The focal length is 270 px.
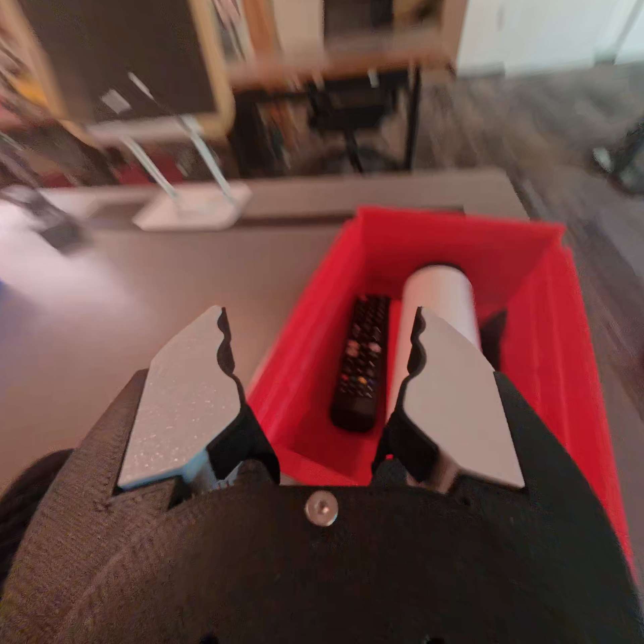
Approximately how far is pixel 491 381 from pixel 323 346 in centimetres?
21.2

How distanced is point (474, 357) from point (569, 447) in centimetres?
14.7

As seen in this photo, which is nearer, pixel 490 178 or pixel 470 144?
pixel 490 178

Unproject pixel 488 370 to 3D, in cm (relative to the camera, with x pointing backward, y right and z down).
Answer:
(-8.7, 5.4, 1.6)

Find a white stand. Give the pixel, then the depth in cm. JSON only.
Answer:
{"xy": [195, 209], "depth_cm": 58.9}

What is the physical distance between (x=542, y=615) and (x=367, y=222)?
345 millimetres

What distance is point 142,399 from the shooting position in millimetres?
75

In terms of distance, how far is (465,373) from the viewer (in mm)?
86

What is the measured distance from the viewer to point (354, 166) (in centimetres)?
204.6

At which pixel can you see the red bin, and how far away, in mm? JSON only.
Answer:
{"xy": [543, 334], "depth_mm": 240}

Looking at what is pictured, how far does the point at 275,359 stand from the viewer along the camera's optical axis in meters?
0.216

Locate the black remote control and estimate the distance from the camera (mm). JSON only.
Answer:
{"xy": [362, 362], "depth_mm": 287}

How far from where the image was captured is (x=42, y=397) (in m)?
0.343

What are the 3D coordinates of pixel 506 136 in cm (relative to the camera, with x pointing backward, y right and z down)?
(-228.3, 156.3, -156.6)

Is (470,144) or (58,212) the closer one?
(58,212)

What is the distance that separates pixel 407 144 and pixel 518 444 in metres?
2.119

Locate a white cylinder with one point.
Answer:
(441, 307)

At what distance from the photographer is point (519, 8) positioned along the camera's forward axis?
116.63 inches

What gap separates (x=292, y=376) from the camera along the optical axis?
0.240m

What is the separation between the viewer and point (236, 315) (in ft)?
1.284
